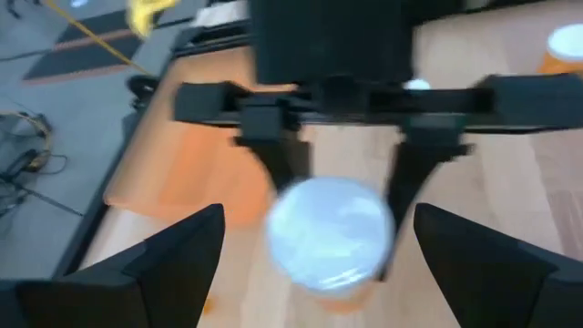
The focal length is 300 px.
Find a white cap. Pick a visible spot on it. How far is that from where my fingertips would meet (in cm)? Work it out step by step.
Where the fingertips would meet: at (321, 218), depth: about 11.0 cm
White cap: at (331, 222), depth: about 10.4 cm
Forward = object depth - fingertip depth = 10.4 - 11.0 = -0.6 cm
Right of the fingertips: about 0.3 cm
Down from the fingertips: about 0.1 cm
Straight-line distance = sqrt(forward^2 + right^2 + down^2) = sqrt((-0.6)^2 + 0.3^2 + 0.1^2) = 0.7 cm
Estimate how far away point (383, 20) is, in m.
0.073
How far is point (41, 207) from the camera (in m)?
1.867
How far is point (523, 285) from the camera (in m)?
0.062
